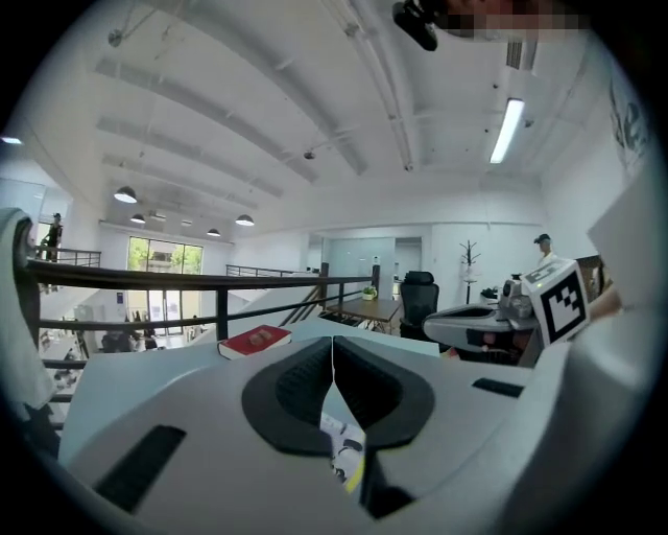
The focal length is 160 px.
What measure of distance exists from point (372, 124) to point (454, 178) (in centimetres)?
212.9

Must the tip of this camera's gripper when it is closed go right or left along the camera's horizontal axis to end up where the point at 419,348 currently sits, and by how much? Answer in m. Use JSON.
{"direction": "right", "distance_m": 0.409}

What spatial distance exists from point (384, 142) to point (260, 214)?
467.9cm

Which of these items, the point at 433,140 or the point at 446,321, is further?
the point at 433,140

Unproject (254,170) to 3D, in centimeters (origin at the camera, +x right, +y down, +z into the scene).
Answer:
(-213.4, -249.9, 370.2)

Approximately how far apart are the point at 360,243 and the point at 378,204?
183.7 cm

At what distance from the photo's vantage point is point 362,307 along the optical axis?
1.588m

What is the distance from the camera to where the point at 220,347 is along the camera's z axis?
1.507 feet

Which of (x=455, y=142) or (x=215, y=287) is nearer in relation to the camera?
(x=215, y=287)

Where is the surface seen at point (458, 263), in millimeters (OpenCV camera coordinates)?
(2453, 36, 2572)

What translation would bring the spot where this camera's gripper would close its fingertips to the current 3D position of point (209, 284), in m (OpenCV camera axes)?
(-0.623, 0.061, 0.557)

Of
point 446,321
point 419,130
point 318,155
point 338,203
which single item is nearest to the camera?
point 446,321

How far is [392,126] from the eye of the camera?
6.384 ft

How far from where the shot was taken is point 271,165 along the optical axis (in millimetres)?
3508

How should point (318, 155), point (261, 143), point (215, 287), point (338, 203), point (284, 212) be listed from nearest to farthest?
1. point (215, 287)
2. point (261, 143)
3. point (318, 155)
4. point (338, 203)
5. point (284, 212)

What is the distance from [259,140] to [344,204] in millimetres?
2513

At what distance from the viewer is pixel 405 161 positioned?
2716mm

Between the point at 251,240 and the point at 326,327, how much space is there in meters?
5.586

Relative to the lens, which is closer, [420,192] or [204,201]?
[420,192]

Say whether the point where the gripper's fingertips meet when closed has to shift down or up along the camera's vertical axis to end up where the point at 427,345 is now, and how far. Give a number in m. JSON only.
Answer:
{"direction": "down", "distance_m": 0.372}

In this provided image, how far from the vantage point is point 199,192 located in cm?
373.3

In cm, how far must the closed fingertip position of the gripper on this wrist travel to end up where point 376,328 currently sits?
309.5

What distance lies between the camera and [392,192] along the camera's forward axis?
3384 millimetres

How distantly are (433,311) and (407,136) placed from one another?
111.98 inches

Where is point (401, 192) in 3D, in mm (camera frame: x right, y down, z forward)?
(1591, -1596, 3285)

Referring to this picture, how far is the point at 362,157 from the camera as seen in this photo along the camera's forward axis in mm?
3172

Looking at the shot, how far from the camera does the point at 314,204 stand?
4.424m
